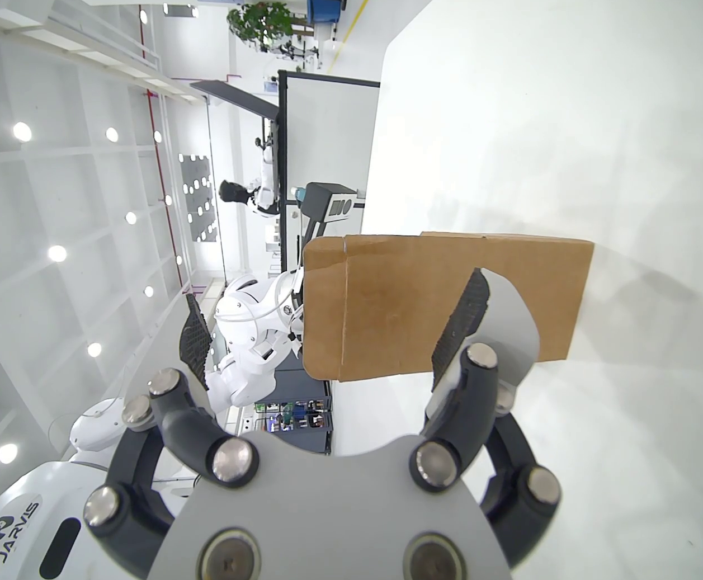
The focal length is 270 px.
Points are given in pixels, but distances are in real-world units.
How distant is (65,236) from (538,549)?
5694mm

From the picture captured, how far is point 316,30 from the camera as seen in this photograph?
412.7 centimetres

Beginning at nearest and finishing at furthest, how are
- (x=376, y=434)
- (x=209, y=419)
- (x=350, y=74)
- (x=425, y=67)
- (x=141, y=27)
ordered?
(x=209, y=419) → (x=425, y=67) → (x=376, y=434) → (x=350, y=74) → (x=141, y=27)

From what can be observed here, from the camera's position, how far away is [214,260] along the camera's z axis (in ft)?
22.032

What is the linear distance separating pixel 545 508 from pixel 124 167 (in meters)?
6.784

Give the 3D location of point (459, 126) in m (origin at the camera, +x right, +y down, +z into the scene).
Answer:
(0.121, -0.185, 0.295)

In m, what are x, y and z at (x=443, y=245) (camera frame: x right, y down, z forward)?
(0.048, -0.023, 0.144)

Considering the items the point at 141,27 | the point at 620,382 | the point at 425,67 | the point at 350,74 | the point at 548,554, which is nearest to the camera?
the point at 620,382

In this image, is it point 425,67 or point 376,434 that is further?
point 376,434

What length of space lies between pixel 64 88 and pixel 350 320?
20.240 feet

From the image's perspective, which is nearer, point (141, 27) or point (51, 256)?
point (51, 256)

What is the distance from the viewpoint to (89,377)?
4.050 m

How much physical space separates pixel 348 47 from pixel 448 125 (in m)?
4.393

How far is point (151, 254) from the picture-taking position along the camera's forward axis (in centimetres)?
542.9

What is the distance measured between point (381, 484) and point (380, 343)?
0.094m

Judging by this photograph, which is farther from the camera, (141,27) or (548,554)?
(141,27)

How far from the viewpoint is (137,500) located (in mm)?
61

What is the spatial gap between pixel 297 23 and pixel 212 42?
2.429 m

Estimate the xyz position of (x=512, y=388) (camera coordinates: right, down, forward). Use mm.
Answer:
(49, 30, 83)

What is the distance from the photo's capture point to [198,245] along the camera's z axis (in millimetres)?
6508

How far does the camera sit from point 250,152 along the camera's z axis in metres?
5.881

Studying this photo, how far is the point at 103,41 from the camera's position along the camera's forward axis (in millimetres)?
3578

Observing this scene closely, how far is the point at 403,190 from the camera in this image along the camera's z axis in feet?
1.455
